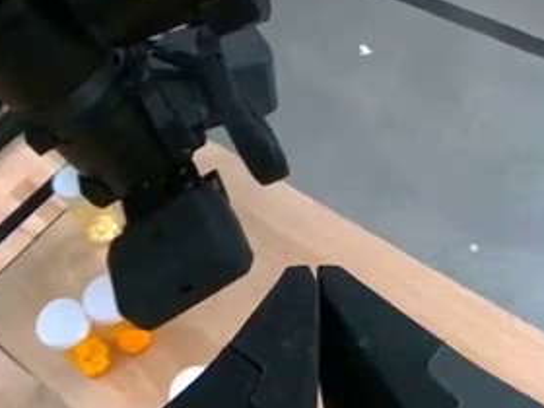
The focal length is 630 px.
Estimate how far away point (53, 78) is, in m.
0.26
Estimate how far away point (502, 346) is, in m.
0.36
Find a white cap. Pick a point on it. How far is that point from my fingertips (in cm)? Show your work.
Where the fingertips would meet: at (325, 290), depth ≈ 10.9 cm
White cap: at (63, 325), depth ≈ 32.5 cm
Forward = object depth − fingertip depth = 32.5 − 10.9 = 21.6 cm
Right of the fingertips ≈ -11.4 cm
Down from the fingertips ≈ 5.5 cm
Total distance = √(forward² + right² + down²) = √(21.6² + (-11.4)² + 5.5²) = 25.0 cm
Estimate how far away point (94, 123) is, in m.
0.27
